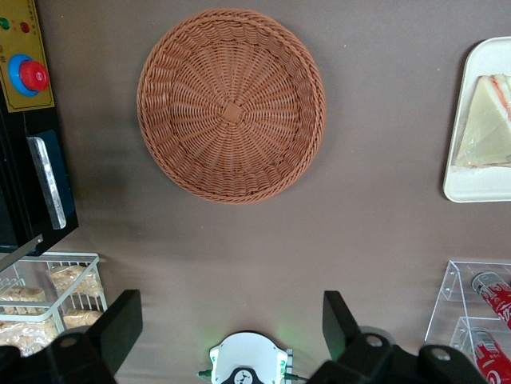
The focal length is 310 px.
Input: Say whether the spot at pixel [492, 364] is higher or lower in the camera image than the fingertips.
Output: lower
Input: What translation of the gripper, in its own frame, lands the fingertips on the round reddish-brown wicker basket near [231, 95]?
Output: 2.8 centimetres to the left / 15.7 centimetres up / 37.1 centimetres forward
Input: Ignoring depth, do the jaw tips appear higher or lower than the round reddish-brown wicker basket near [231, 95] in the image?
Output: lower
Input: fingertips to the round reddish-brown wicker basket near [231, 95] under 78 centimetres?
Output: yep
